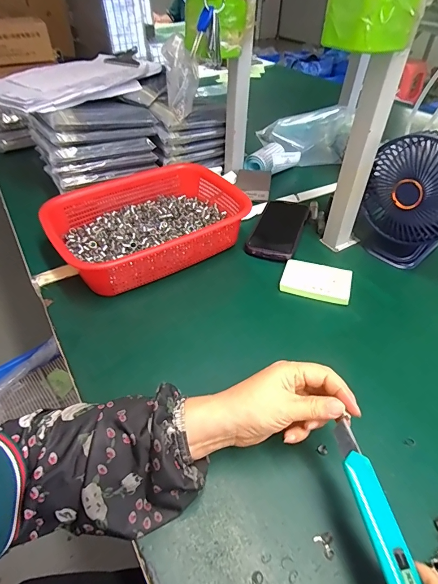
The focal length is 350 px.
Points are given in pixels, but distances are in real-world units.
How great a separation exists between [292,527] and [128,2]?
187.6 cm

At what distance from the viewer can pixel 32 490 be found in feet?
0.90

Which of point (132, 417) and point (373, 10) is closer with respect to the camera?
point (132, 417)

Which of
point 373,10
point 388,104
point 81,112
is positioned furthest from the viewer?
point 81,112

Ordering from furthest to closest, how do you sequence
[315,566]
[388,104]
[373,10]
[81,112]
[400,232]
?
[81,112], [400,232], [388,104], [373,10], [315,566]

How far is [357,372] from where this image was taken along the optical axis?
415mm

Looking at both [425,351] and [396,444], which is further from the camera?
[425,351]

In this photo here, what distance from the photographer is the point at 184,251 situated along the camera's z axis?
1.640 feet

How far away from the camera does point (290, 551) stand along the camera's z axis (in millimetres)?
286

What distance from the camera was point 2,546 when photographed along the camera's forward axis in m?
0.26

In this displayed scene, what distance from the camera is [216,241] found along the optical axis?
1.723 ft

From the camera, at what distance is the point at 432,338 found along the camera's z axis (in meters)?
0.46

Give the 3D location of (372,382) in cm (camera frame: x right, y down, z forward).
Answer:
(17.7, 10.4, 40.6)

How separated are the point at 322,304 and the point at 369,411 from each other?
15.7cm

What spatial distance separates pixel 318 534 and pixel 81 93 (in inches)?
27.58

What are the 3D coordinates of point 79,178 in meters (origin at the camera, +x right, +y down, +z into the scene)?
(-0.252, -0.204, 0.636)

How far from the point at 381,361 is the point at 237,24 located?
1.781 feet

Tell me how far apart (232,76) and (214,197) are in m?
0.21

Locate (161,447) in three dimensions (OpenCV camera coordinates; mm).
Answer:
(-45, 122, 277)

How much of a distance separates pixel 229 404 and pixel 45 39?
1382 mm

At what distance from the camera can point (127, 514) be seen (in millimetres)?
291

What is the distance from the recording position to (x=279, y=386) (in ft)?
0.98

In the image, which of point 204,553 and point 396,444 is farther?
point 396,444
